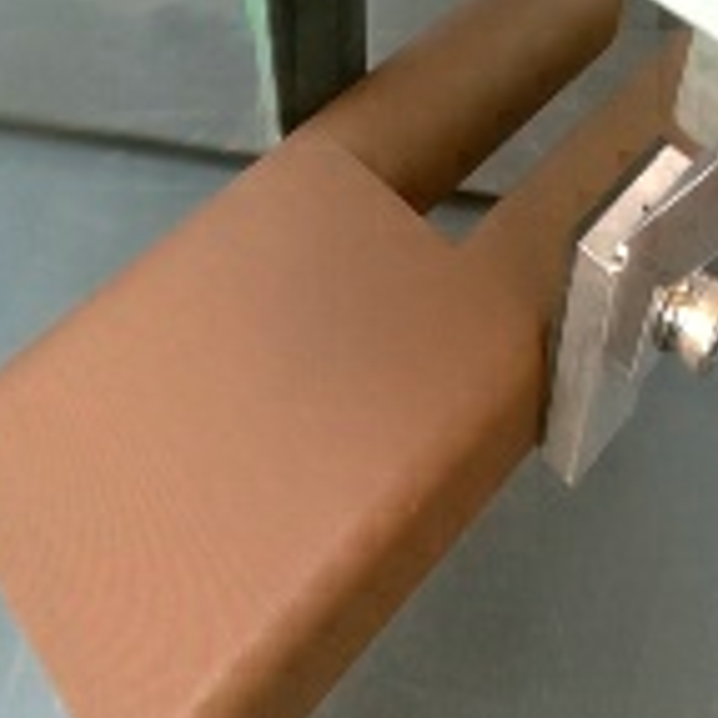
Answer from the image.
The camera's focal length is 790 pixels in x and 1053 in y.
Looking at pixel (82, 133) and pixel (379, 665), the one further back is pixel (82, 133).
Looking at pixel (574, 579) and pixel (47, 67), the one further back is pixel (47, 67).
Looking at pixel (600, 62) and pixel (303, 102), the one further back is pixel (600, 62).
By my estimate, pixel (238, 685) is 9.9 cm from the camera.
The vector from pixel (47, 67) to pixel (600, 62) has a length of 20.3 cm.
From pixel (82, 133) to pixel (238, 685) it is 24.8 cm.
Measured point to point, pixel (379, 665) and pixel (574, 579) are 5.9 cm apart.
